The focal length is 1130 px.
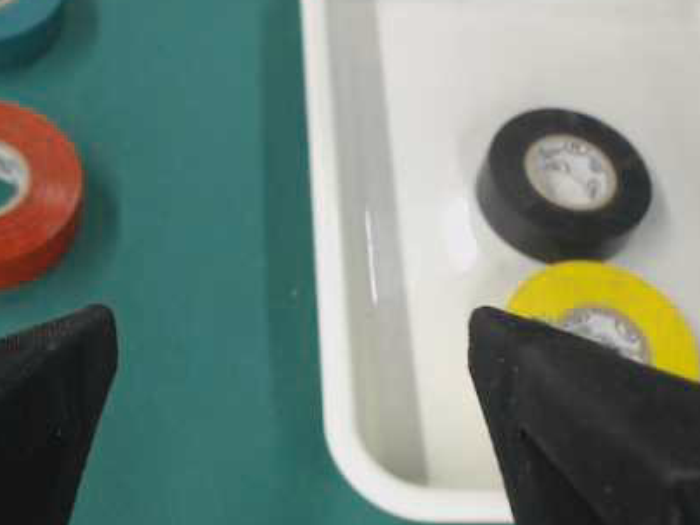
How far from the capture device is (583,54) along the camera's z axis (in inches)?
20.13

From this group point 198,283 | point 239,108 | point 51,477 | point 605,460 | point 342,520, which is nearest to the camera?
point 605,460

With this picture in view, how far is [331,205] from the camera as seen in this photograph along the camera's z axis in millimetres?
387

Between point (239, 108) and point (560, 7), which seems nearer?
point (239, 108)

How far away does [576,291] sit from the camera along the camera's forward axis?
41.3 centimetres

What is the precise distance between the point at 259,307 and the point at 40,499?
0.922ft

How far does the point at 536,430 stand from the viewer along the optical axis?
126mm

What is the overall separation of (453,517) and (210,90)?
0.212 metres

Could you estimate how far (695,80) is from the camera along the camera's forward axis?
51.5cm

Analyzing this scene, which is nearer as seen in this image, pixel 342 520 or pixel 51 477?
pixel 51 477

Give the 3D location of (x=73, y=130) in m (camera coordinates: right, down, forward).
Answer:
(-0.108, -0.051, 0.438)

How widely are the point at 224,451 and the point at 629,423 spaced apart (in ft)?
0.936

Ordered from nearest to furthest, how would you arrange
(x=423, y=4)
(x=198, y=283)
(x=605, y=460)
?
(x=605, y=460) < (x=198, y=283) < (x=423, y=4)

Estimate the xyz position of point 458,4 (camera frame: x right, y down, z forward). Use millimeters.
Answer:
(49, -116, 513)

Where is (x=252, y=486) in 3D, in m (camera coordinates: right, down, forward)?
(-0.032, 0.074, 0.370)

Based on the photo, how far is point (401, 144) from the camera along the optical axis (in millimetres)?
462

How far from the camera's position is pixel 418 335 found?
1.355 feet

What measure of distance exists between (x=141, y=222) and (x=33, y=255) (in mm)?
46

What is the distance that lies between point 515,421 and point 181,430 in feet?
0.841

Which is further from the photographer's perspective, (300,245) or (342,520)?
(300,245)

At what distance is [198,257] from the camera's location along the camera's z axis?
0.416 metres

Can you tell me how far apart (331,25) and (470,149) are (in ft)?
0.250

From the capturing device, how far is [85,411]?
0.463ft
